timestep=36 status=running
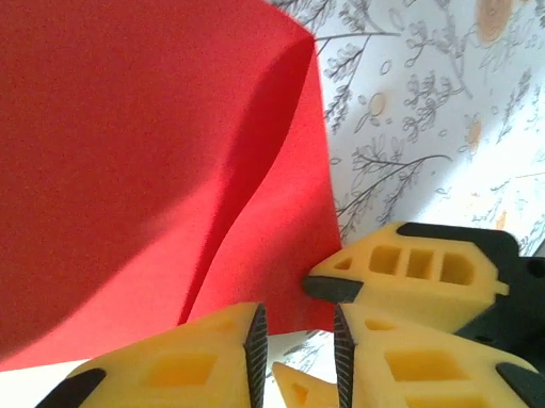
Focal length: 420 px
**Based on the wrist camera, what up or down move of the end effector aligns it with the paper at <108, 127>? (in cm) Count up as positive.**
+4.1

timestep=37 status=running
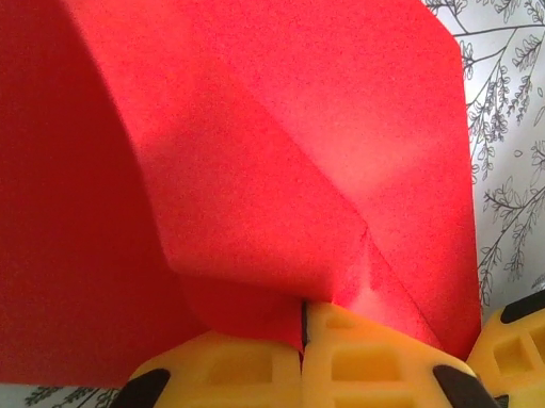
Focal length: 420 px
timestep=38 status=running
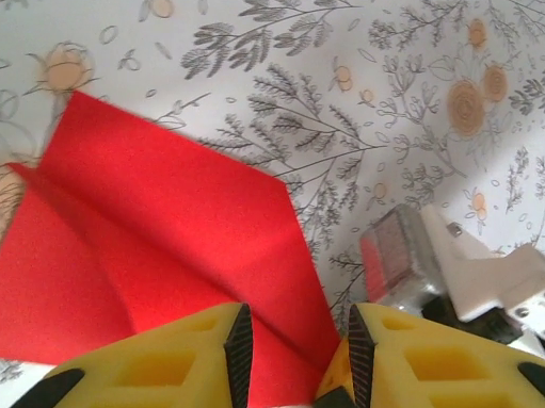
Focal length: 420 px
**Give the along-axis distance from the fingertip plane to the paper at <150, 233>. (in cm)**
7.4

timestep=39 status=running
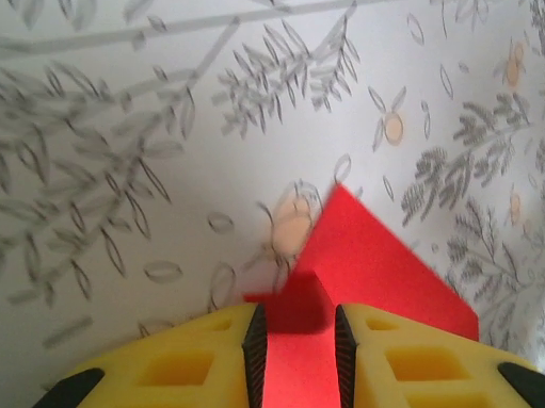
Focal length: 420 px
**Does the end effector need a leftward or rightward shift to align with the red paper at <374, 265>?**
right

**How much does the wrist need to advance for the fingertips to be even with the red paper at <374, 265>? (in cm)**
3.0

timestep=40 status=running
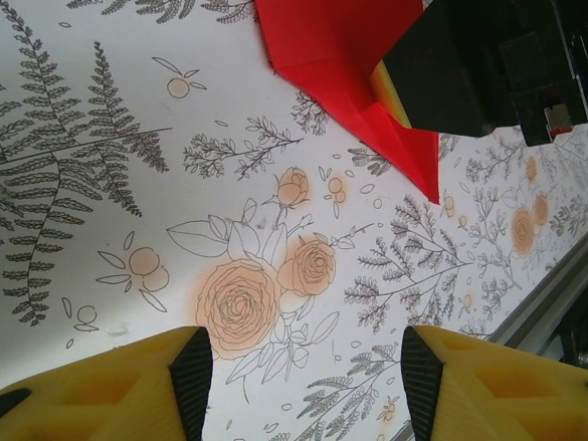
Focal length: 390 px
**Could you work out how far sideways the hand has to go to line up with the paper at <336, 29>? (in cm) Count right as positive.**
+1.6

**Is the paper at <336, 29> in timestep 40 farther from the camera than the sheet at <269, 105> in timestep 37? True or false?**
true

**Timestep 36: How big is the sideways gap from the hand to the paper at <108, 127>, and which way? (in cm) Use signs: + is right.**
-4.2

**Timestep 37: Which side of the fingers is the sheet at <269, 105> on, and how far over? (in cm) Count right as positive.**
-0.7

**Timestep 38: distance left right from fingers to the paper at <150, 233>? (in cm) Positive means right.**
-6.1

